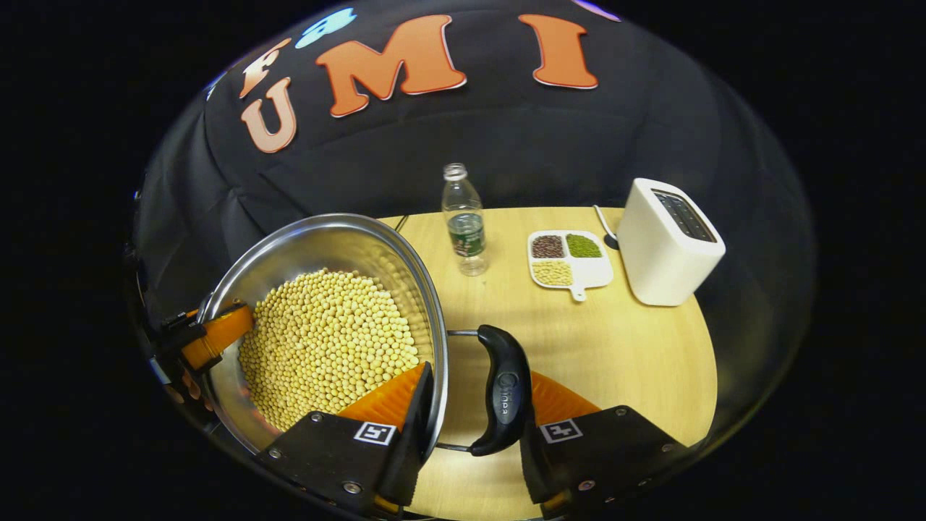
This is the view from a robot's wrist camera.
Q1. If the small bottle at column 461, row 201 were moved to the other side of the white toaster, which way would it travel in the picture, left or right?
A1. right

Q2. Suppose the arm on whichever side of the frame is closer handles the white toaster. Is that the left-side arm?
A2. no

